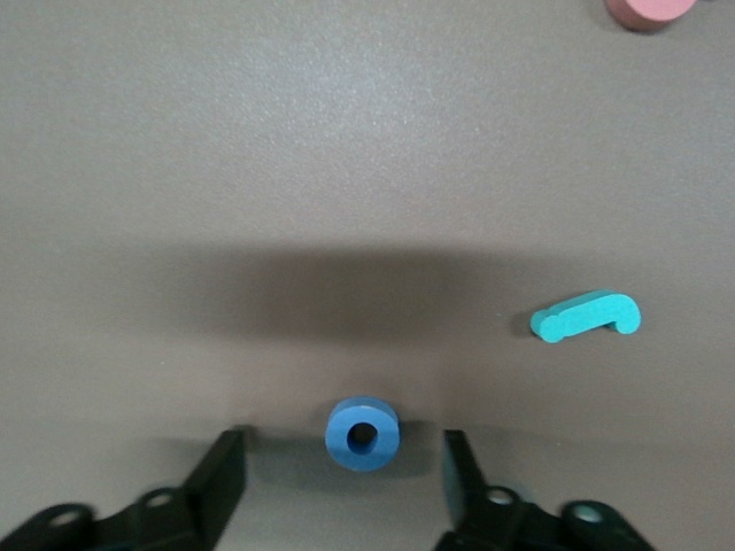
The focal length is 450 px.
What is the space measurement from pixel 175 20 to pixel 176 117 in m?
0.028

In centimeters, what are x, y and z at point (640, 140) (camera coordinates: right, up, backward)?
(8.6, 4.5, -14.1)

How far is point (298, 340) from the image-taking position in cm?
15.0

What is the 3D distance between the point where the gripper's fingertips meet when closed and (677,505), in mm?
127

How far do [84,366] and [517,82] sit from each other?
169mm

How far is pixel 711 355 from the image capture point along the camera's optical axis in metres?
0.155

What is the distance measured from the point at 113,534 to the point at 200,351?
0.189ft

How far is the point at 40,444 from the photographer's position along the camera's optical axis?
15.4 cm

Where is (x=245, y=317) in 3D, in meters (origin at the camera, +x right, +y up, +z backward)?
(-0.042, -0.012, -0.148)

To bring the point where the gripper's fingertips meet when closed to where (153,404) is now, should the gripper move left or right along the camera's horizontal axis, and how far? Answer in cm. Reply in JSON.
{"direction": "left", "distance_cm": 6.5}

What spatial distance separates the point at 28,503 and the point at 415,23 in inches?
8.20

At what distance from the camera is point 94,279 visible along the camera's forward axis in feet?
0.472

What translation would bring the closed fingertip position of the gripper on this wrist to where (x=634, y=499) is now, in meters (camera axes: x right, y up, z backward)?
(0.109, -0.020, -0.001)

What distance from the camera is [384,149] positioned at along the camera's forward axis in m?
0.139

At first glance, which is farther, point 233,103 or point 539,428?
point 539,428

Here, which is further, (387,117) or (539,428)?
(539,428)

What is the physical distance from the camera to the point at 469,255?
0.479ft

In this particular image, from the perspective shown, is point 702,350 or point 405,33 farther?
point 702,350

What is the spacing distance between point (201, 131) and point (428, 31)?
7.6 cm

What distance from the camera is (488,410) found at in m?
0.156

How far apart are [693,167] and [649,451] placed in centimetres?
10.1

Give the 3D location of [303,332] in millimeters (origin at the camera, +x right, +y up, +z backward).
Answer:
(-23, -17, -149)

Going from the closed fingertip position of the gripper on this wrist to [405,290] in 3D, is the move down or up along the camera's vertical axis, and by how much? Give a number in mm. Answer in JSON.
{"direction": "up", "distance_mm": 59}

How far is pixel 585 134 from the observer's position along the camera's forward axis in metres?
0.140

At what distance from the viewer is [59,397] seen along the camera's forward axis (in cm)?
15.1
